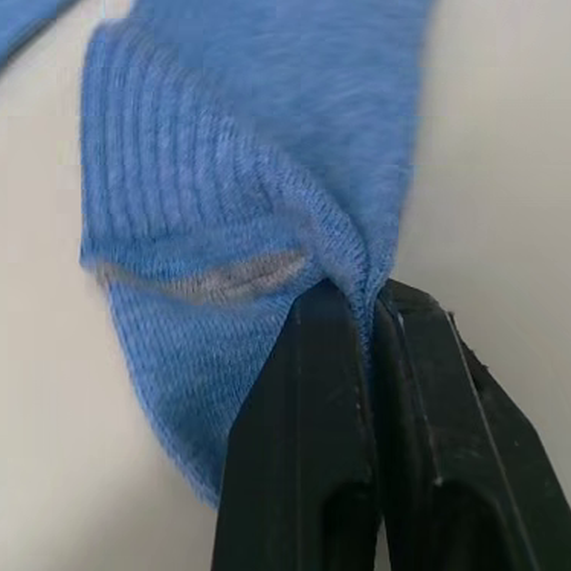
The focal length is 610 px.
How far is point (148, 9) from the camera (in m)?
0.14
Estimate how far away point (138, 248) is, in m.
0.10
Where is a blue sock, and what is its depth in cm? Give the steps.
Pixel: (248, 124)
Edges: (81, 130), (402, 201)
Apparent span = sqrt((402 - 81)^2 + (201 - 130)^2) = 329 px
Actual span ≈ 6.3 cm
Depth = focal length * actual span / apparent span = 610 * 6.3 / 329 = 11.7 cm
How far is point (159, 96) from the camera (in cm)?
11.7
